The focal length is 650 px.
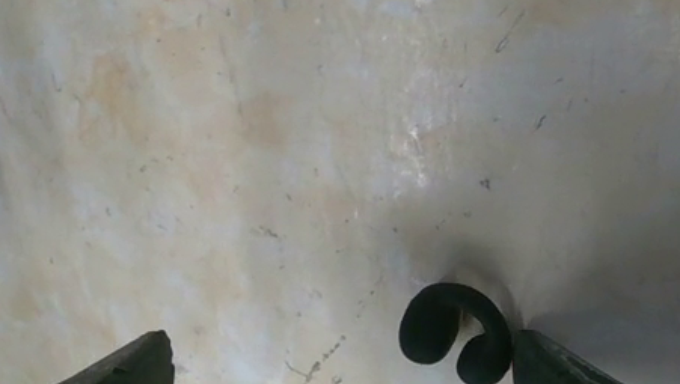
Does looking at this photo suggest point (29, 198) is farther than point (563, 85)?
Yes

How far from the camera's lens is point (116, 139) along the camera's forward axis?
217mm

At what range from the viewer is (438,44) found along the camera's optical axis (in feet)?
0.467

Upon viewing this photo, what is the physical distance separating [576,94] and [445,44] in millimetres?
30

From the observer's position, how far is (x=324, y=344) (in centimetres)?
18.6

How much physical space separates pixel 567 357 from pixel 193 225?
4.94 inches

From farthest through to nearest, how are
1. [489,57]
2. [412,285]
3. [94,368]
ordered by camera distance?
[412,285], [489,57], [94,368]

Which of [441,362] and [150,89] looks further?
[150,89]

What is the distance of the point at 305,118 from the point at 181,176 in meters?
0.055

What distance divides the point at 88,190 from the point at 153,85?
2.28 inches

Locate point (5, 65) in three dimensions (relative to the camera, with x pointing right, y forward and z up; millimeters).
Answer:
(-122, 245, 46)

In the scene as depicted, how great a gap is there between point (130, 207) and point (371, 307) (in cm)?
9.8

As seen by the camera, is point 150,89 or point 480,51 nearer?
point 480,51

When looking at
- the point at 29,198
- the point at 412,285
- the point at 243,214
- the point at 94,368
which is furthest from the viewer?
the point at 29,198

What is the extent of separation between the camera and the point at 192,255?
210 millimetres

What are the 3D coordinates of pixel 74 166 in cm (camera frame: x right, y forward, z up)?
(-9.4, 23.6, 0.9)

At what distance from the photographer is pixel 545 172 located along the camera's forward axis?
13.5 cm

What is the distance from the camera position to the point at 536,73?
0.131 meters

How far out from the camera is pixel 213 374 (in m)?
0.221

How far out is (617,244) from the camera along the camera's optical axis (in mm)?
129

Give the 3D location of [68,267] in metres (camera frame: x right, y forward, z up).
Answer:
(-0.107, 0.258, -0.030)

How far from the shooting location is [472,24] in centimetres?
13.7

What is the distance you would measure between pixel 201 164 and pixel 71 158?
67 mm
